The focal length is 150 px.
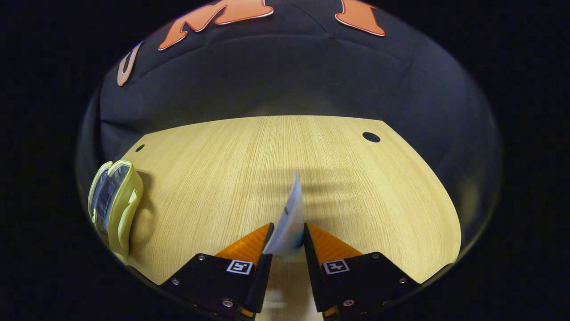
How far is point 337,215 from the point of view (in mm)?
193

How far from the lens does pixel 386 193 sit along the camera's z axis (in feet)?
0.700

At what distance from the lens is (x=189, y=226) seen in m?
0.172

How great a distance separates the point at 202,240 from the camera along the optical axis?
0.158 meters

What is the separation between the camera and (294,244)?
0.380 ft

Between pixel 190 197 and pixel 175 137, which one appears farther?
pixel 175 137

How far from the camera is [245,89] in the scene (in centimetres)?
36.1

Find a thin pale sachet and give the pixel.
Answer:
(288, 218)

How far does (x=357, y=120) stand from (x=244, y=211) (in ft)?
1.558

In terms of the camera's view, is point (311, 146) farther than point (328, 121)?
No

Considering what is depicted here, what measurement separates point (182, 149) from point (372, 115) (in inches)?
25.81

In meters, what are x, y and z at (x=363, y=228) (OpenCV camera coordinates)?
(0.115, 0.107, 0.171)

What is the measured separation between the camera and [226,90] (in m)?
0.356

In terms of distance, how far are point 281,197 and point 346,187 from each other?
11.5 cm

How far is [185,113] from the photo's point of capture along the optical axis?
397 mm

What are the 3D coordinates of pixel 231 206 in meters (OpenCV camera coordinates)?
(-0.087, 0.076, 0.209)

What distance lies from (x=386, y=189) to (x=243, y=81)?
0.469 metres

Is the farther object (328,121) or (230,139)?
(328,121)
